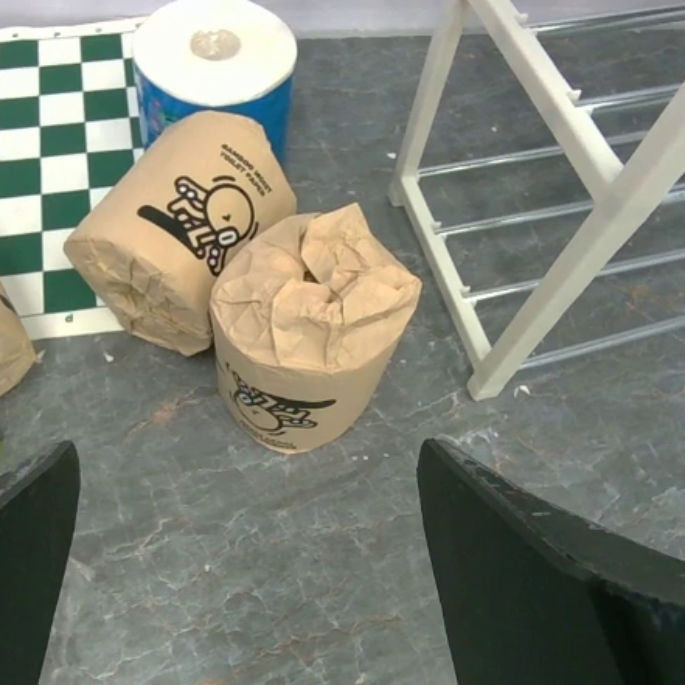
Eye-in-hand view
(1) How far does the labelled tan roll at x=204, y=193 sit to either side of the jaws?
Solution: 0.028 meters to the left
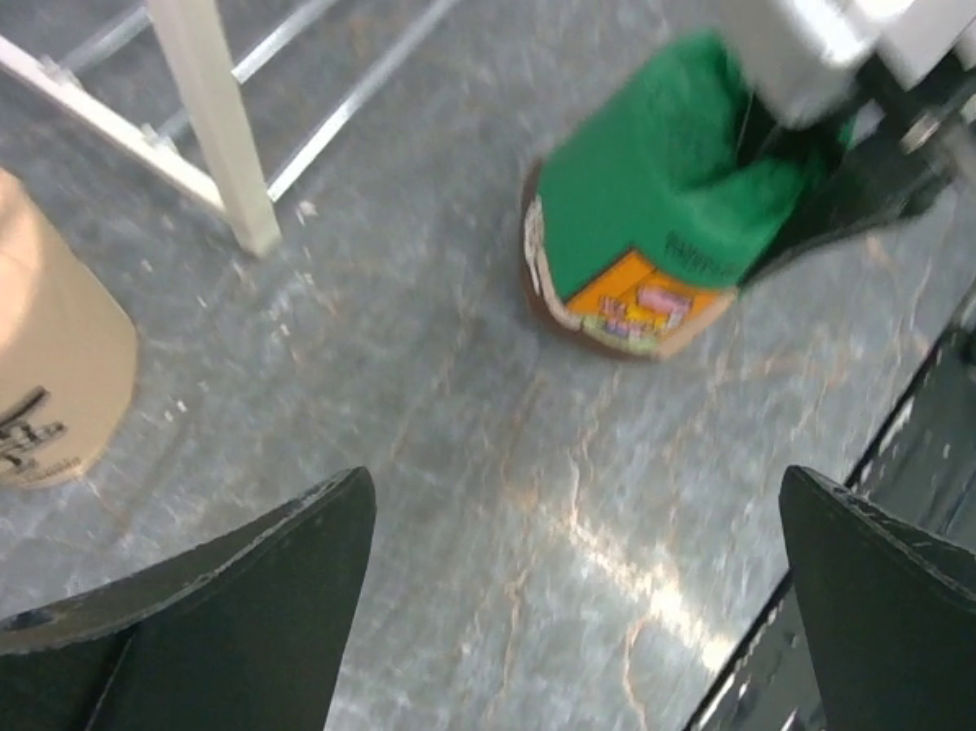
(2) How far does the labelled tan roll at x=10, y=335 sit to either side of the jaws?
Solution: 0.190 meters to the left
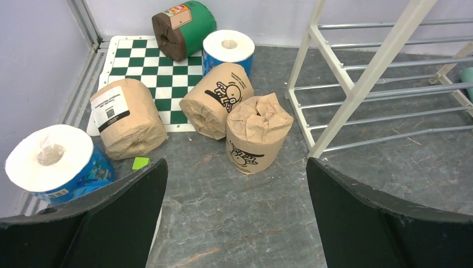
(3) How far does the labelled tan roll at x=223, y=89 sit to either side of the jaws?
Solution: 0.027 meters to the left
